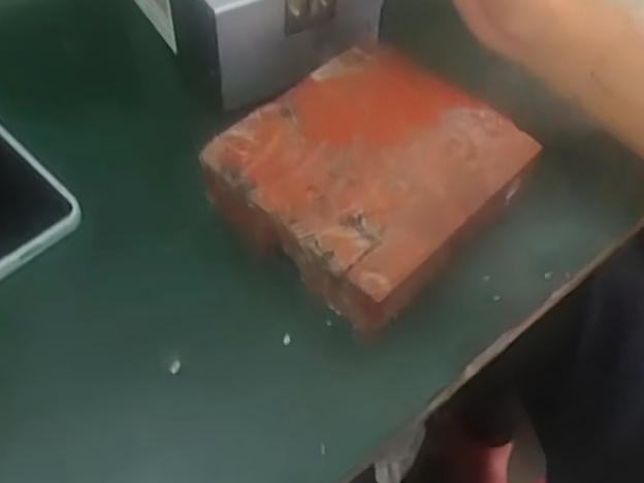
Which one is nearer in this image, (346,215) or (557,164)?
(346,215)

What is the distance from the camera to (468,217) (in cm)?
33.2

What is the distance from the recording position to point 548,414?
48.4cm

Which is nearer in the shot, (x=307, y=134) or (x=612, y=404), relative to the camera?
(x=307, y=134)

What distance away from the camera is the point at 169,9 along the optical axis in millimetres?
393

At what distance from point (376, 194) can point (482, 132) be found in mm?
80

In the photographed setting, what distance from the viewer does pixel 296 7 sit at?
377 mm

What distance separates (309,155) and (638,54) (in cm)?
19.9

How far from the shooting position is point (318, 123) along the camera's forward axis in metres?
0.358

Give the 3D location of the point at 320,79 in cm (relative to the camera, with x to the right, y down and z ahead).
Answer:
(-0.1, -9.3, 37.5)

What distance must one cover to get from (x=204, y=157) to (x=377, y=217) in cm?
9.7

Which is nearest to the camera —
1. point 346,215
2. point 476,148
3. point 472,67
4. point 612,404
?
point 346,215

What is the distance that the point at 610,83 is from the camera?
1.236ft

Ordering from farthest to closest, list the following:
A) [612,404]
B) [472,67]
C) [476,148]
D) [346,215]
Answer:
[612,404] > [472,67] > [476,148] > [346,215]

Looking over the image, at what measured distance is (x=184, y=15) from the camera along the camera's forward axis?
1.262 ft

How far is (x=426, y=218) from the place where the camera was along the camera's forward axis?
1.074 ft

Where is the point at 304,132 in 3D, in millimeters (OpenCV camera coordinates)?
(-9, -60, 357)

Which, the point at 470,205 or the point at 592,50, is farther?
the point at 592,50

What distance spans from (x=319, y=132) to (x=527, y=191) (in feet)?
0.424

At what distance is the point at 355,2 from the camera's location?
406 mm

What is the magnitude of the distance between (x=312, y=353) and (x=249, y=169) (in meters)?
0.100

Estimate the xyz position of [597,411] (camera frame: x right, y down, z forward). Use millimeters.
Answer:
(202, 125, 480)

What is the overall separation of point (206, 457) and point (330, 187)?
0.146m
